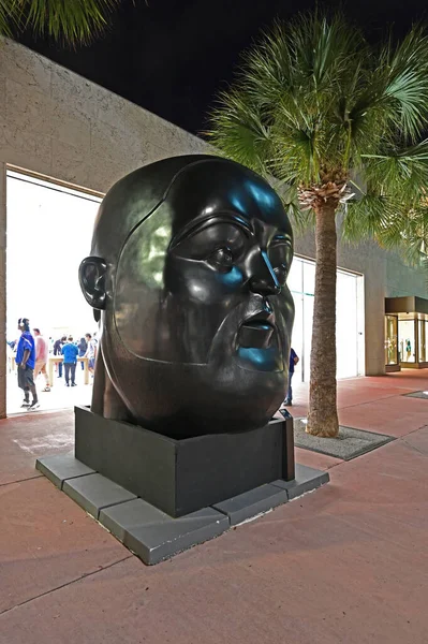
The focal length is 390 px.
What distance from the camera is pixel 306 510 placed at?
318 centimetres

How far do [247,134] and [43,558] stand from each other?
18.6ft

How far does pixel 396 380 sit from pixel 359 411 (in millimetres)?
6950

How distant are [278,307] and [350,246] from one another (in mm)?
12456

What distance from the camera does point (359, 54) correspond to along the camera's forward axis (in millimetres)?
5199

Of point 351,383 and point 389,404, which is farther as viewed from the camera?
point 351,383

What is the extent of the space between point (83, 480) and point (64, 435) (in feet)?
7.72

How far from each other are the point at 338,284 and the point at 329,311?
10.2m

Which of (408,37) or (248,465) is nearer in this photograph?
(248,465)

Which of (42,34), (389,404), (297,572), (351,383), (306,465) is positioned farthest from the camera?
(351,383)

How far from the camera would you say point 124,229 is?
312 cm

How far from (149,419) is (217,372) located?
2.26ft

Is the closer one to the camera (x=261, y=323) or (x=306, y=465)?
(x=261, y=323)

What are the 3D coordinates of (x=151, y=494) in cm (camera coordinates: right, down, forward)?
(-47, 129, 296)

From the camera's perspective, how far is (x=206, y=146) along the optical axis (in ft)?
31.2

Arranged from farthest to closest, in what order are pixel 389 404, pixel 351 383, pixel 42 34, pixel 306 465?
pixel 351 383 → pixel 389 404 → pixel 42 34 → pixel 306 465

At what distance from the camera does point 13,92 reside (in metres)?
6.57

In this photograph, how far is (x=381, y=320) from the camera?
1594 cm

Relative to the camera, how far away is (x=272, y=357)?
310 centimetres

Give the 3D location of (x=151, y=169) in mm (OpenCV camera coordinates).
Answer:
(-505, -1242, 3203)

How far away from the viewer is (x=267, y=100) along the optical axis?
5547 millimetres

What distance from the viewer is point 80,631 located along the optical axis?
1.84m

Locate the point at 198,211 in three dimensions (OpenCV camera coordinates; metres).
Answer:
(-0.11, -0.80, 2.86)
